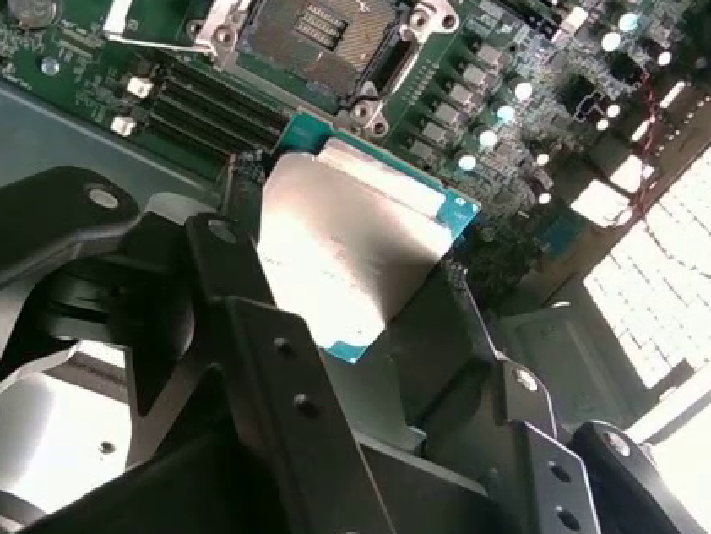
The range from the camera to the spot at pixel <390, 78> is 30 cm.
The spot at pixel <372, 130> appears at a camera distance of 32 cm.
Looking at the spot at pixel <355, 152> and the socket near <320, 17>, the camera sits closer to the spot at pixel <355, 152>.
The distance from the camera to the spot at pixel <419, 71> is 31 cm.
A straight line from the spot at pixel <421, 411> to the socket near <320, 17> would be 21 cm long.
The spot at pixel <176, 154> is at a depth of 32 cm.
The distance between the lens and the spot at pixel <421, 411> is 13 cm.
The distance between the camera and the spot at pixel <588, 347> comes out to 30 cm.
